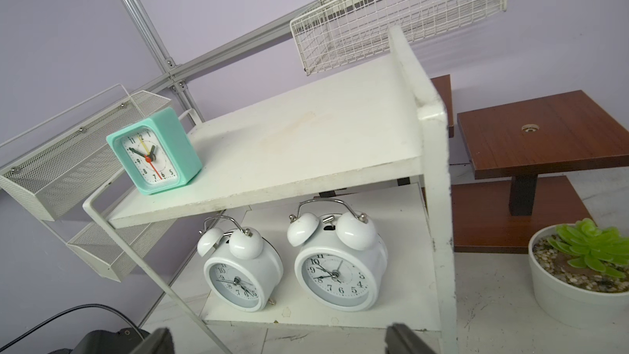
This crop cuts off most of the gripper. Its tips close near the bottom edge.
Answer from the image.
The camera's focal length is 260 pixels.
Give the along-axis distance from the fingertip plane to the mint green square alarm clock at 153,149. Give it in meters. Looks like 0.156 meters.
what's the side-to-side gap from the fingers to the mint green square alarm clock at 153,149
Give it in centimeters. It's 11.0 centimeters to the left.
